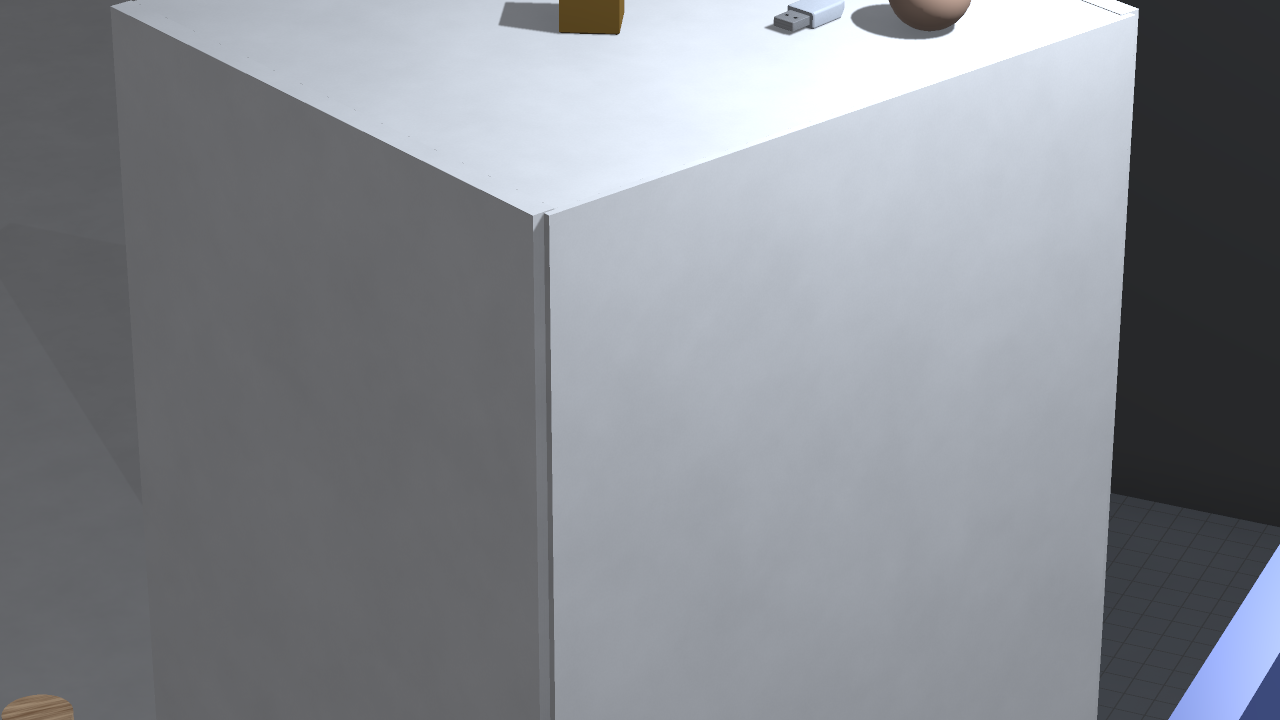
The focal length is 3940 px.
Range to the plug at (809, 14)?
approximately 1.83 m

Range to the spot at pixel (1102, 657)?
approximately 2.31 m

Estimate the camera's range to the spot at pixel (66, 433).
approximately 4.24 m

